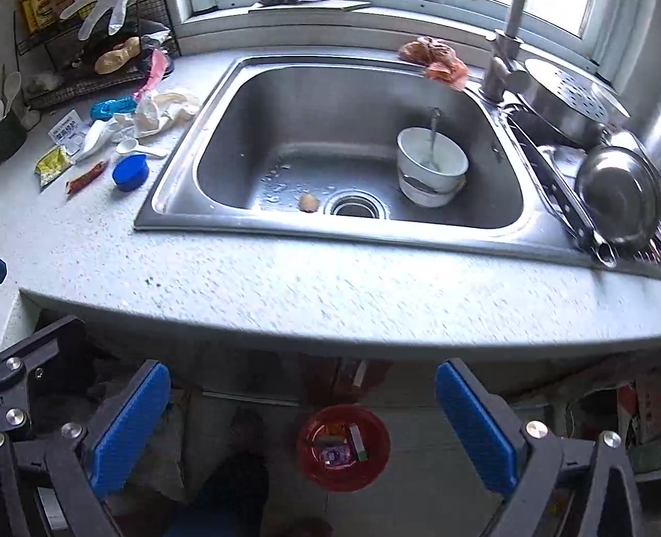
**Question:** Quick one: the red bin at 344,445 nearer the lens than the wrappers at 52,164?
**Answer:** No.

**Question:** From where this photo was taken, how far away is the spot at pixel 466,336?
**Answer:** 0.224 m.

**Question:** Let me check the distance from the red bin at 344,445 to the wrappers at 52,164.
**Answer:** 0.910 m.

